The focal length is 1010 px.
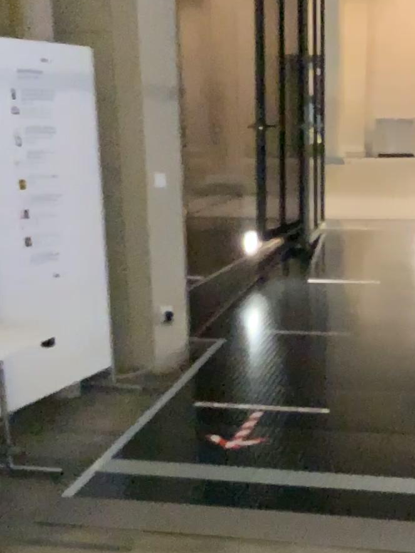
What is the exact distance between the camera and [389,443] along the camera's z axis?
4760 millimetres

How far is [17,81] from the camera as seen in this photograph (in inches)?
195

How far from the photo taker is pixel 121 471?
446 centimetres

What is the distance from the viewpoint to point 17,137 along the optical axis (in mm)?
4960

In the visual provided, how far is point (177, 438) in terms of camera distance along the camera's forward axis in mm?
4837

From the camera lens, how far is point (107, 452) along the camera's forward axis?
468 centimetres

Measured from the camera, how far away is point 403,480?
418cm

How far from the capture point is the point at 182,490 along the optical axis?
4235mm

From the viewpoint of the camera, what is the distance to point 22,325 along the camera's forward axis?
4593mm
